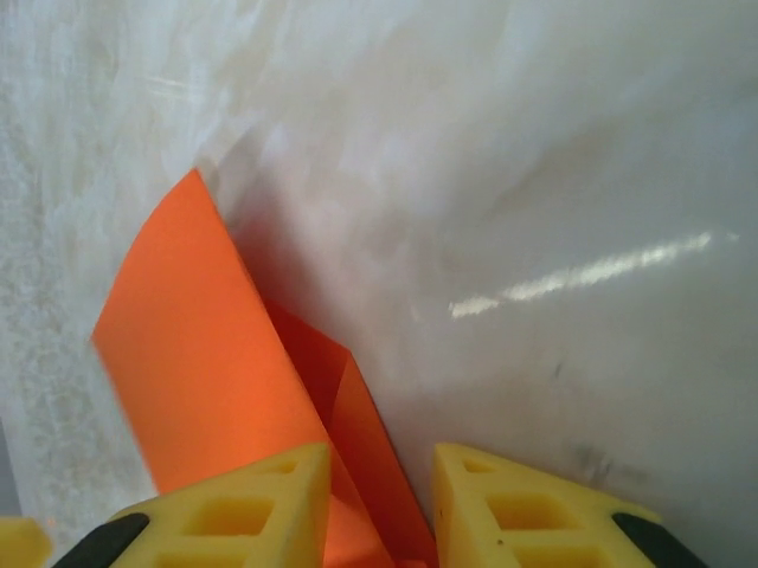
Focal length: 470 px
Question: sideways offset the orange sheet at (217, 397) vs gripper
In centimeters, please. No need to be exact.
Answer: It comes to 4 cm to the left.

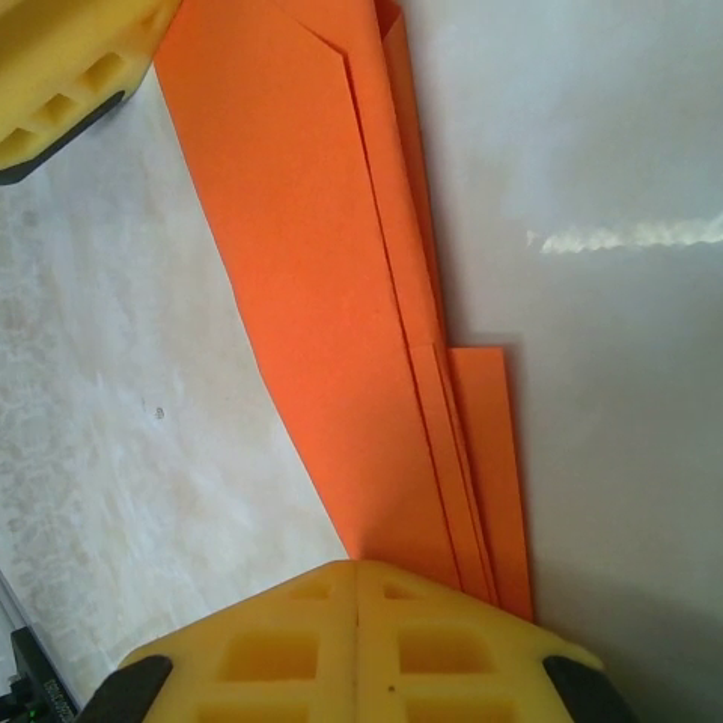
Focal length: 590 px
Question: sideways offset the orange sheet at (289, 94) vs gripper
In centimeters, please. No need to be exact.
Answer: It comes to 1 cm to the left.

